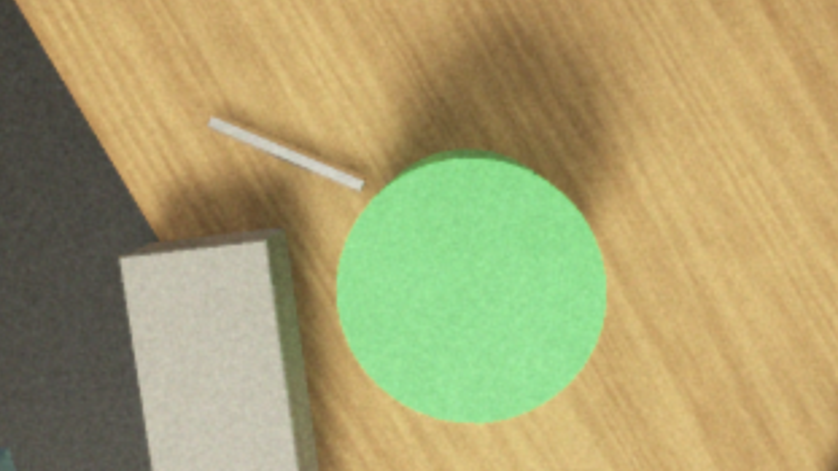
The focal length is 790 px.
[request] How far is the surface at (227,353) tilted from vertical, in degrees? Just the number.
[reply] 90
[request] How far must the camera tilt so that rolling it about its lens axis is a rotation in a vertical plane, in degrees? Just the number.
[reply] 81
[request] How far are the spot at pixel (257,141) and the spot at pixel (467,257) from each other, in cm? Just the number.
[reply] 7
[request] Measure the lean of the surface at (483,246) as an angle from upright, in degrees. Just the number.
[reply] 90
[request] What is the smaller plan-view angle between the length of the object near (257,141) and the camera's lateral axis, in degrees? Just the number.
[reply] 23
